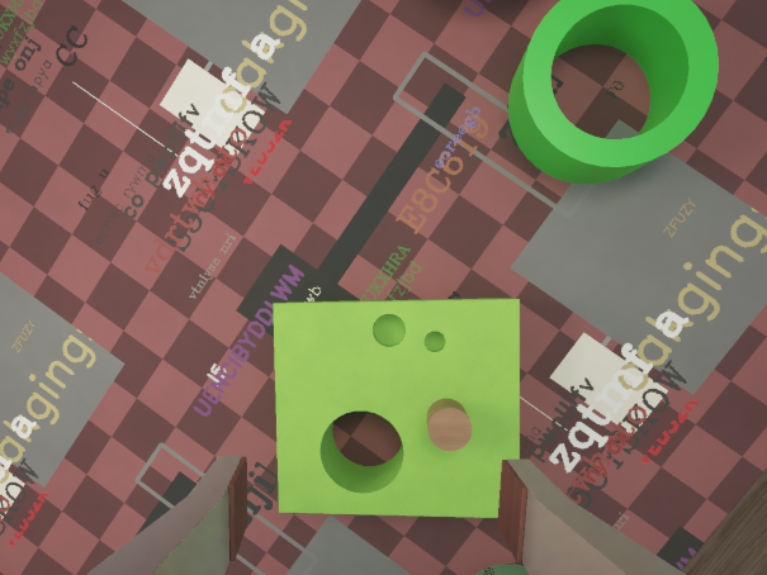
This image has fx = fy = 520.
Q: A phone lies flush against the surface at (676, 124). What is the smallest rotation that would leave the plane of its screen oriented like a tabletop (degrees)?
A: 0 deg
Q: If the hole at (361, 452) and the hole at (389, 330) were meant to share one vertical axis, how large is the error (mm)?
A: 78mm
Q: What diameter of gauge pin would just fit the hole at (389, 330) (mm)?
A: 20mm
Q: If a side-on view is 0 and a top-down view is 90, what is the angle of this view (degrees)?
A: 87 deg
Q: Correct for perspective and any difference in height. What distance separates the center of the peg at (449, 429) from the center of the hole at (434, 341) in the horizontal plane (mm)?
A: 48mm
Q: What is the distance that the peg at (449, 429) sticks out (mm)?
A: 27mm
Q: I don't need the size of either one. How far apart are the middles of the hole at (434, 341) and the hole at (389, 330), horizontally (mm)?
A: 29mm
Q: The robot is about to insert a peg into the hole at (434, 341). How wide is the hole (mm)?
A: 13mm
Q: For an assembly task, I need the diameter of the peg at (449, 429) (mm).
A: 25mm
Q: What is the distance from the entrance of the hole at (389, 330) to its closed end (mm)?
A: 13mm
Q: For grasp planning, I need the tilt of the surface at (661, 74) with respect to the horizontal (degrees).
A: 90 deg
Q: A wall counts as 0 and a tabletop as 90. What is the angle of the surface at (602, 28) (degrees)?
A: 0 deg
